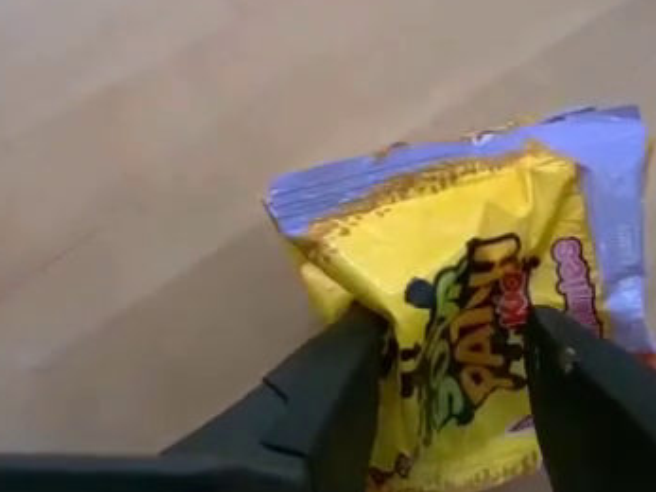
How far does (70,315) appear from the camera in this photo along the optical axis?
0.433 ft

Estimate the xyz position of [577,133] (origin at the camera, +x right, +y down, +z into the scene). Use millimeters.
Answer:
(44, -20, 103)

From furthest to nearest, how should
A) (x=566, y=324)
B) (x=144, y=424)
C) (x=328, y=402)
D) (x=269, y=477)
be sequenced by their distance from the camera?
(x=144, y=424)
(x=566, y=324)
(x=328, y=402)
(x=269, y=477)

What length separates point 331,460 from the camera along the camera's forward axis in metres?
0.066

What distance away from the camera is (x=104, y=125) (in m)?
0.137

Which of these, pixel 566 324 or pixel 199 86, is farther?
pixel 199 86

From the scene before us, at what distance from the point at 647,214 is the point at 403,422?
8.9cm

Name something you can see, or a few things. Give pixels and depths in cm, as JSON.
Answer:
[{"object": "yellow candy packet", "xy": [456, 265], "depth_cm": 9.3}]

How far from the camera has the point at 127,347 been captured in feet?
0.432

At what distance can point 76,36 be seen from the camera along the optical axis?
13.9 centimetres

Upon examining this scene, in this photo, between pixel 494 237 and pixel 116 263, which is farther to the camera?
pixel 116 263

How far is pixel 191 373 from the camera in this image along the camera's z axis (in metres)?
0.132

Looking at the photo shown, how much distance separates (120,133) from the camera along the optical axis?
5.40 inches

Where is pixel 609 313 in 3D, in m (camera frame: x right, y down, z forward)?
(0.049, 0.012, 0.102)

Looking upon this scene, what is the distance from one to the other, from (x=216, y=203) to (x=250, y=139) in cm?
1.6

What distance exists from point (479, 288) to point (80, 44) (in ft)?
0.335

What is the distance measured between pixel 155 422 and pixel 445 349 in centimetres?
6.5

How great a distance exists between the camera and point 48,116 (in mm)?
137
